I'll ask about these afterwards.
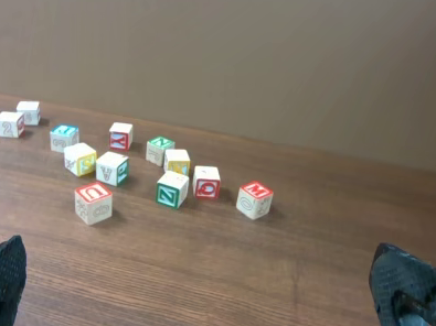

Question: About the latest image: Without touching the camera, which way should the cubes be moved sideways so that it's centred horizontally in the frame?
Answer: Right.

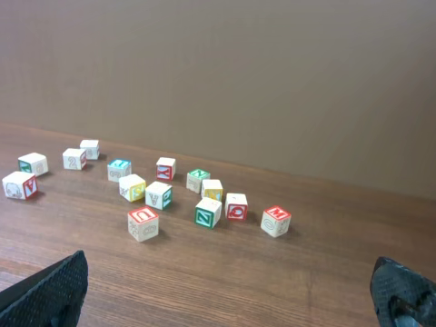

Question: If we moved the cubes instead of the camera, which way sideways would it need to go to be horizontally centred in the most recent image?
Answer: Right.

